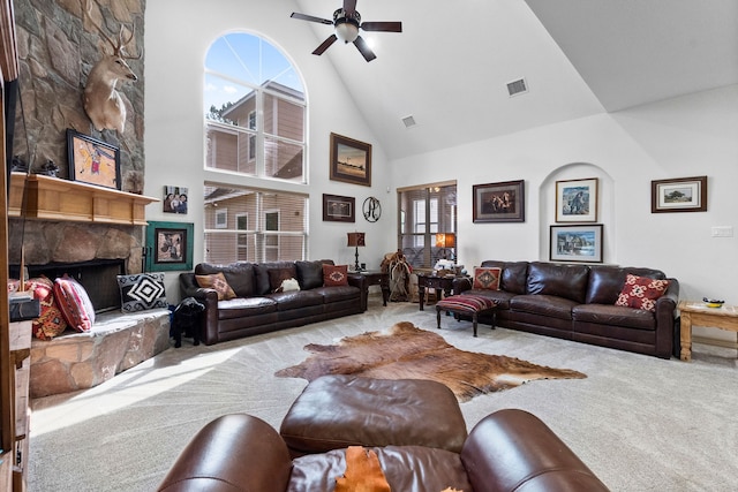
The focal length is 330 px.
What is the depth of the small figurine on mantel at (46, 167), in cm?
303.1
